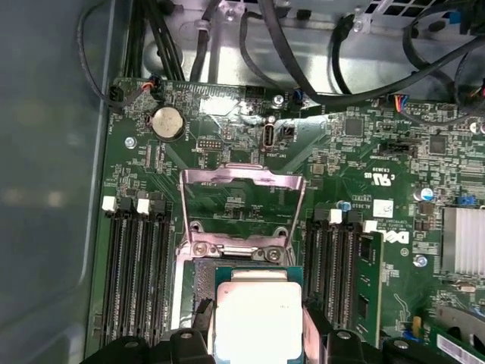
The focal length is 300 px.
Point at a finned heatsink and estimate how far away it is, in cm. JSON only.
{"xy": [464, 239], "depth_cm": 18.6}
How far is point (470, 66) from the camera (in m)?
0.205
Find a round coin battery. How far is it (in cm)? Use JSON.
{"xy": [167, 122], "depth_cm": 19.2}
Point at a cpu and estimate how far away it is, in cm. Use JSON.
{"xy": [257, 319], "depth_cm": 14.8}
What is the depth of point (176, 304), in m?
0.189
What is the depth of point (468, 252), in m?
0.185
